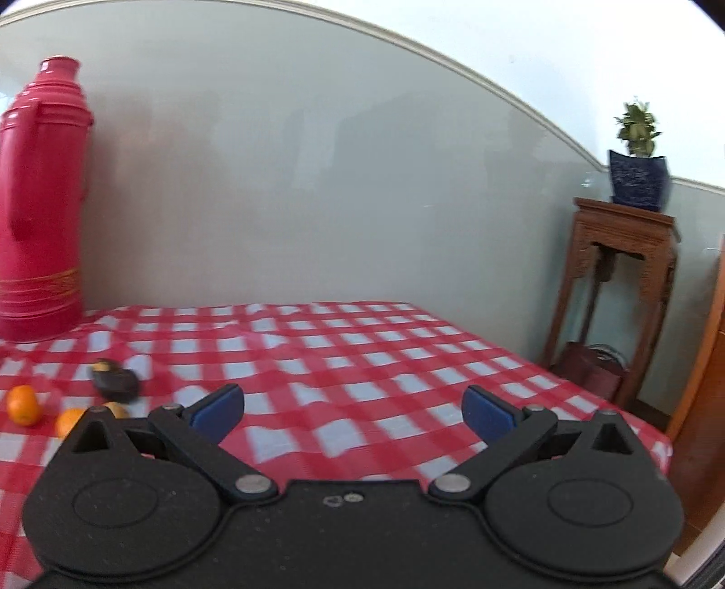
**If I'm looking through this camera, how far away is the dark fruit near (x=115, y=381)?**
The depth is 22.0 cm.

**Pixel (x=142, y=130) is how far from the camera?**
Pixel (x=142, y=130) sits about 38.5 cm away.

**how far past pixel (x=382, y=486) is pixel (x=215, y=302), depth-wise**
Approximately 46.0 cm.

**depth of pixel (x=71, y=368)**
It's roughly 24.9 cm from the lens.

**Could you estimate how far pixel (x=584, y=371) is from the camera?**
Close to 75.3 cm.

